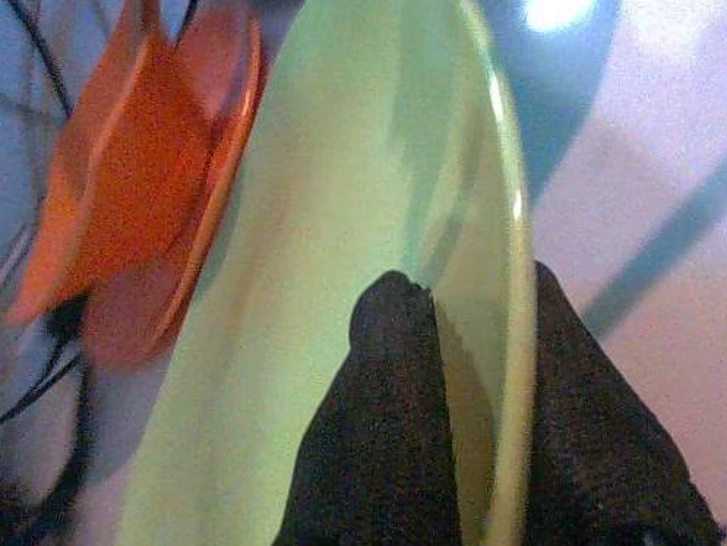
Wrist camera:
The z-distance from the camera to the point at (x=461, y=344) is 3.6 inches.
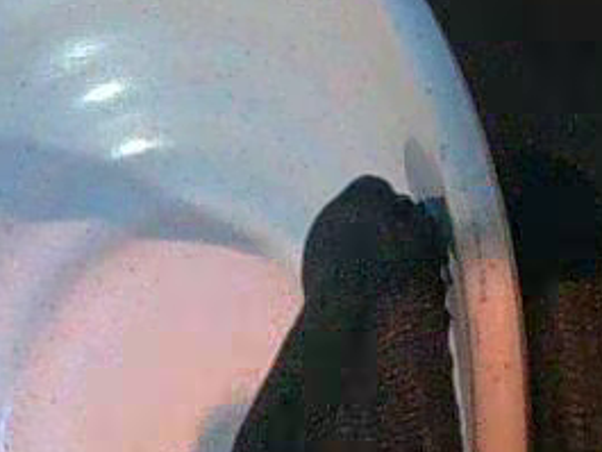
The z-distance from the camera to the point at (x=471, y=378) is 2.8 inches.
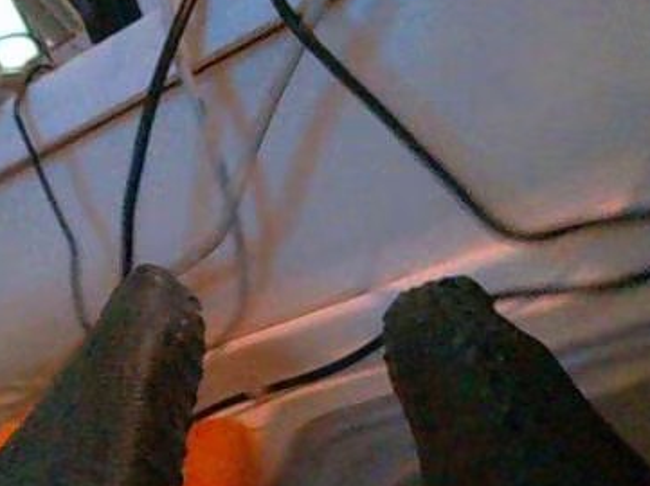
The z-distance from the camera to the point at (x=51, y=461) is 2.5 inches.
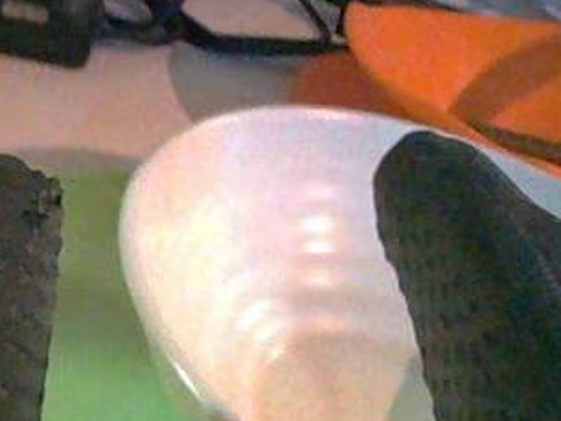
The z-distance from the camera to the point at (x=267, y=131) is 8.6 inches.
